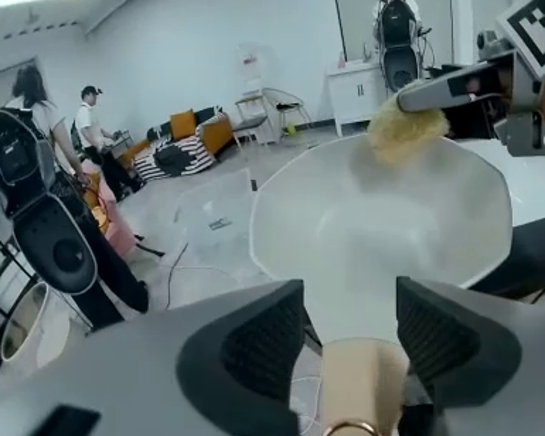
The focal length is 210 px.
how far away is point <293, 60> from the camera in this shot
In feet, please. Round it. Answer in a sentence. From the viewpoint of this photo, point <293, 60> is 8 feet away.
How far is point <293, 60> away from point <456, 54>? In feet, please. Round it. Answer in a sentence. The segment joining point <293, 60> and point <456, 54> has a length of 7 feet.
Work out how far point <306, 115> is from the camera's viewpoint. In feet, please. Round it. Answer in a sentence. Point <306, 115> lies at roughly 9 feet from the camera.
